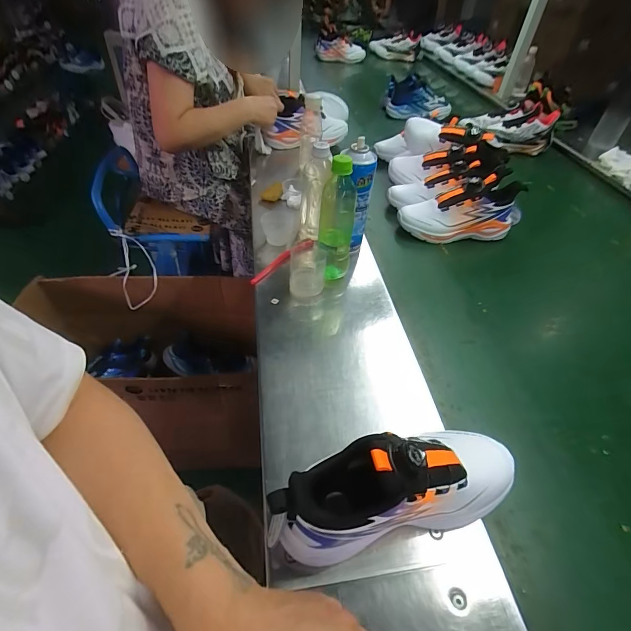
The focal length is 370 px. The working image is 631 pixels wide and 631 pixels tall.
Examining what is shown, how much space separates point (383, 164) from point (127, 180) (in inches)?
40.00

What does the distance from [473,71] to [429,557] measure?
1962mm

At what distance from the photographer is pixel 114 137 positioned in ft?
4.68

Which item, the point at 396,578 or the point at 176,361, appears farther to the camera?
the point at 176,361

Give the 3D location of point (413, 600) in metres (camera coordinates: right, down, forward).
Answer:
(0.093, 0.270, 0.348)

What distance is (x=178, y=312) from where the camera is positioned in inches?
43.89

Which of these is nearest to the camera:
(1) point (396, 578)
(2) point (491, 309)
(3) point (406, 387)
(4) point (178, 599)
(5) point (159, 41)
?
(4) point (178, 599)

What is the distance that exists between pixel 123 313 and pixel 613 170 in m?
1.50

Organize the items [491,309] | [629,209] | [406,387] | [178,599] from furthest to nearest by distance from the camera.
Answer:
[629,209] → [491,309] → [406,387] → [178,599]

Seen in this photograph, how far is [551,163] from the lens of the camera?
1.21 m

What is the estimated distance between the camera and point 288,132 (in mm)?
1029

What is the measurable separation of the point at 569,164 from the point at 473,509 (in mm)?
1257

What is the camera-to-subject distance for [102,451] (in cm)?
30.0

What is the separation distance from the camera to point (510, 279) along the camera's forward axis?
0.74 meters

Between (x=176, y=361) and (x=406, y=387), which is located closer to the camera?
(x=406, y=387)

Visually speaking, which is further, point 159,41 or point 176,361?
point 176,361

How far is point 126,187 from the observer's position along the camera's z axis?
1454mm

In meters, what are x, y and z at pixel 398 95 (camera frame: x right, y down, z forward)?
(0.304, -0.802, 1.335)

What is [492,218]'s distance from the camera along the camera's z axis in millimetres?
794

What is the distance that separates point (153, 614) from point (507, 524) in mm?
374

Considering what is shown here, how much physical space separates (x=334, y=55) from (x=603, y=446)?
2.11m

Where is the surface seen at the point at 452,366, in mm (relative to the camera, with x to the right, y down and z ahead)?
(217, 81, 579)

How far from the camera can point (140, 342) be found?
3.779 feet
